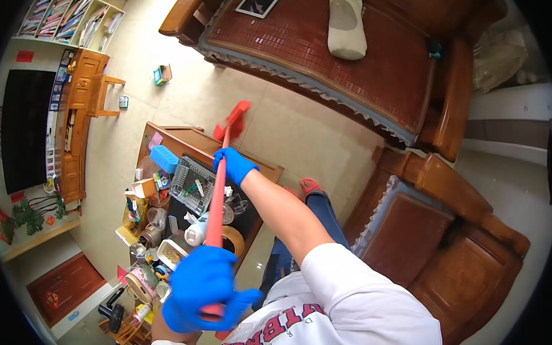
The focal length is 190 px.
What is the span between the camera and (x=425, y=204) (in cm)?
70.2

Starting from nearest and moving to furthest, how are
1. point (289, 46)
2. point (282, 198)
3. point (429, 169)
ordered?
point (282, 198), point (429, 169), point (289, 46)

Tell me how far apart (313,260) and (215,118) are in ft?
3.833

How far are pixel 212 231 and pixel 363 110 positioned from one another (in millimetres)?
720

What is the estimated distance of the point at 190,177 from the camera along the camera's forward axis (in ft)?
2.250

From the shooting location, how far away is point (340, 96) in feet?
2.275

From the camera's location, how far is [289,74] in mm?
722

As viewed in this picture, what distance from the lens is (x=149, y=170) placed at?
2.464 feet

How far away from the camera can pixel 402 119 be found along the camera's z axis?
2.109 ft

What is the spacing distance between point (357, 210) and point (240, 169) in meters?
0.824

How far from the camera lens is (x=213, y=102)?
46.63 inches

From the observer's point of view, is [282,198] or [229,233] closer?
[282,198]

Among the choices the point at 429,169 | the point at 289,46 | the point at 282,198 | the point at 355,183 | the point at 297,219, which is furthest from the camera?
the point at 355,183

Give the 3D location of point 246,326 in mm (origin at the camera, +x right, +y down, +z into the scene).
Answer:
(-49, 274, 253)

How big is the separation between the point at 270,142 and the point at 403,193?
2.701 feet

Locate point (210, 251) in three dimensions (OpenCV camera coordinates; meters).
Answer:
(-0.067, 0.083, 0.176)

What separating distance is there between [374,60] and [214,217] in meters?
0.826

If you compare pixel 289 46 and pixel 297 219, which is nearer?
pixel 297 219

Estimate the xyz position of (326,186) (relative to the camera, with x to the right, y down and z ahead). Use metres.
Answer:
(0.327, 0.089, 1.197)

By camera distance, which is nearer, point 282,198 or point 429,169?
point 282,198

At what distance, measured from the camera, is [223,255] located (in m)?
0.179

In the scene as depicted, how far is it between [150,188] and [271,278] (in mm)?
631

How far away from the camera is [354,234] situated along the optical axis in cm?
94.0
